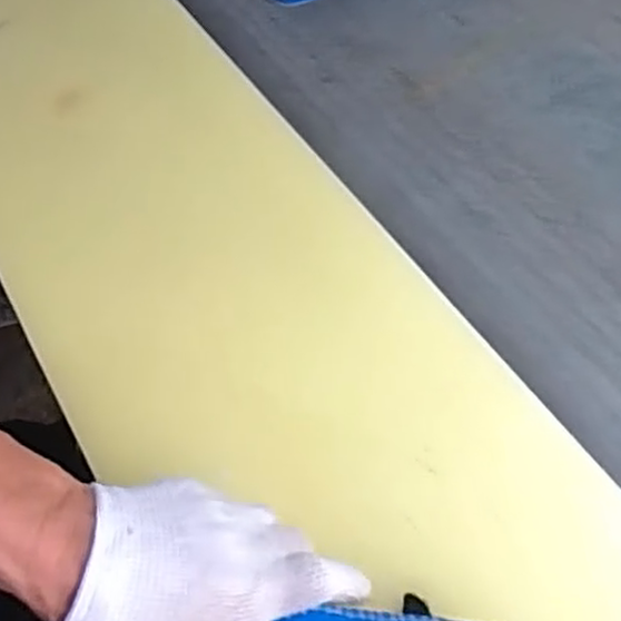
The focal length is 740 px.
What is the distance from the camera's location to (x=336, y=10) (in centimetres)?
73.6

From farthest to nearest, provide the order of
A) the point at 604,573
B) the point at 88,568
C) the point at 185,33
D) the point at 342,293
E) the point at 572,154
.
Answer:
1. the point at 572,154
2. the point at 185,33
3. the point at 342,293
4. the point at 604,573
5. the point at 88,568

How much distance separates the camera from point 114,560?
13.62 inches

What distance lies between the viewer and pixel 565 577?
0.466 meters

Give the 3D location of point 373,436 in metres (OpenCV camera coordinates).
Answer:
(0.037, 0.077, 0.508)

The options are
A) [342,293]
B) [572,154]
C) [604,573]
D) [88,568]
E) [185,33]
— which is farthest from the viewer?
[572,154]

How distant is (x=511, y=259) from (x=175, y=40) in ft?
1.096

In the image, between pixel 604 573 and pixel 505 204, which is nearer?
pixel 604 573

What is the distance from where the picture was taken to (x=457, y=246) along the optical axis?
0.623m

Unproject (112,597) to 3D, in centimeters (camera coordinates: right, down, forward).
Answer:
(-8.9, 12.4, 34.4)

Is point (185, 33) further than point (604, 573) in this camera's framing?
Yes

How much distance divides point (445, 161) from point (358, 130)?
8.2cm

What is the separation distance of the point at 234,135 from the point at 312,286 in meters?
0.143

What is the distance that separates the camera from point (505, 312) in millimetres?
600

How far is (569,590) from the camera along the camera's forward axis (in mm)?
463

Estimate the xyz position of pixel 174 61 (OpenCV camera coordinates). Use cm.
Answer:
(-11.7, -21.6, 60.6)

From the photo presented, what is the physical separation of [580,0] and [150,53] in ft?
1.470

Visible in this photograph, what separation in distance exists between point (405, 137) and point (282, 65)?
142 mm

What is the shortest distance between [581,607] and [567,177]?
34.3 centimetres

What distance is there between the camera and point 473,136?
67.4 centimetres

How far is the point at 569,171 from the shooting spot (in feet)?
2.166

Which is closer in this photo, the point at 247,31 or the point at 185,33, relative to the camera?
the point at 185,33

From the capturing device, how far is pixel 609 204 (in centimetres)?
64.6
